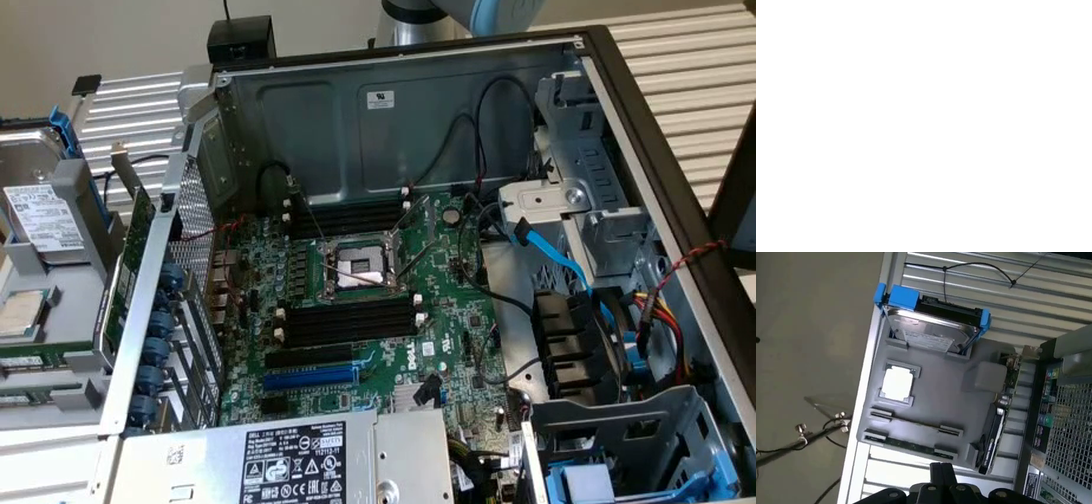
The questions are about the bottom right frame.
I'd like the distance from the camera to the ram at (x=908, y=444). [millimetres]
356 mm
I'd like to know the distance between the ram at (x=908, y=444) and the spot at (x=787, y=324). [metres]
1.187 m
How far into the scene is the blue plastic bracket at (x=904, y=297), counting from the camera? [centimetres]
22.2 cm
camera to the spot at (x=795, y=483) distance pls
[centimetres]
118.5 cm
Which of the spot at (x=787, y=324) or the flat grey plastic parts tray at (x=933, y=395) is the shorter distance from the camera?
the flat grey plastic parts tray at (x=933, y=395)
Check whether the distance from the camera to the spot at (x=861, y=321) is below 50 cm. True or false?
false
